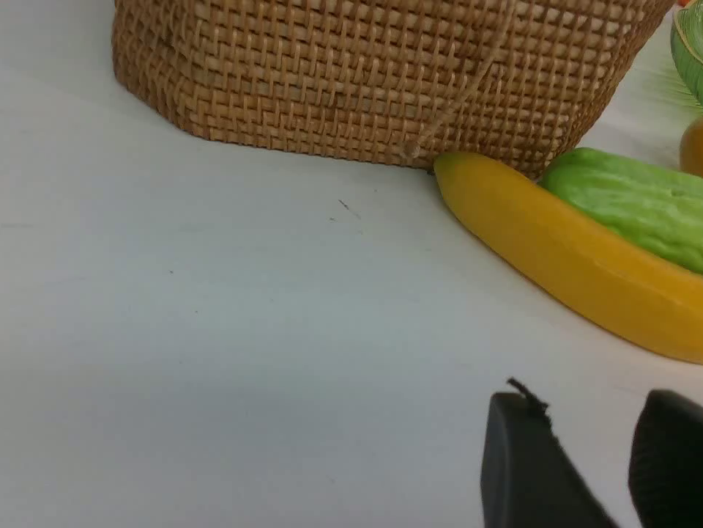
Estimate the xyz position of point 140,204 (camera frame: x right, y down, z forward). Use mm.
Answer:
(-88, -25, 273)

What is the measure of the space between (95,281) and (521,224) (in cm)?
17.9

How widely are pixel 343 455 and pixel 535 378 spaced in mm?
98

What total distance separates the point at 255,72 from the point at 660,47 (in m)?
0.448

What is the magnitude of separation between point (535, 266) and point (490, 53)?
0.316 feet

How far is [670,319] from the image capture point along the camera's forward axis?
0.907ft

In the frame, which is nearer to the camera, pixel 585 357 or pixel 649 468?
pixel 649 468

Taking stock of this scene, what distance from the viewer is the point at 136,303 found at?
0.238m

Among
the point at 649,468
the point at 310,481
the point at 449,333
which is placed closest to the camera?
the point at 649,468

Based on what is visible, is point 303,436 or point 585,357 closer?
point 303,436

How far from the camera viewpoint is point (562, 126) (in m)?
0.331

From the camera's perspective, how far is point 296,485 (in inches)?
8.23

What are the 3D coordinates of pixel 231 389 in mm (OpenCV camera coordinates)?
(-41, 43, 226)

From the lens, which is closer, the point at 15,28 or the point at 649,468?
the point at 649,468

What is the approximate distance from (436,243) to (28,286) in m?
0.179

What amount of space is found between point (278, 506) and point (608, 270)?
0.544 ft

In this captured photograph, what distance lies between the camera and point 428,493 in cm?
22.2

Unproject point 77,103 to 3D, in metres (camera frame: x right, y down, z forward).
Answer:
(-0.128, -0.075, 0.308)

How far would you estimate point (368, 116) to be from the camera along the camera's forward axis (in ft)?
1.041

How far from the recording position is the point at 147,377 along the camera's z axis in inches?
8.59

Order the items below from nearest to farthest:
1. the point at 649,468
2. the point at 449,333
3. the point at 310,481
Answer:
the point at 649,468
the point at 310,481
the point at 449,333

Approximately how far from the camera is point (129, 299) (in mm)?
238

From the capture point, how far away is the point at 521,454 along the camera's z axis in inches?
3.70
